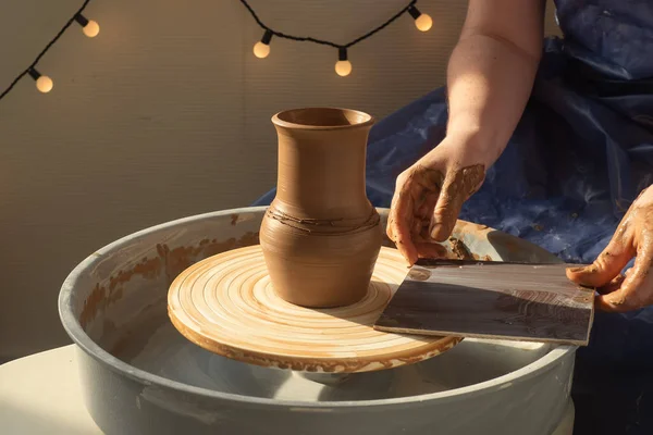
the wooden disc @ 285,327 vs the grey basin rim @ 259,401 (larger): The grey basin rim
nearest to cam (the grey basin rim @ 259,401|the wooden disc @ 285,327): The grey basin rim
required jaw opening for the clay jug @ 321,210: 11 cm
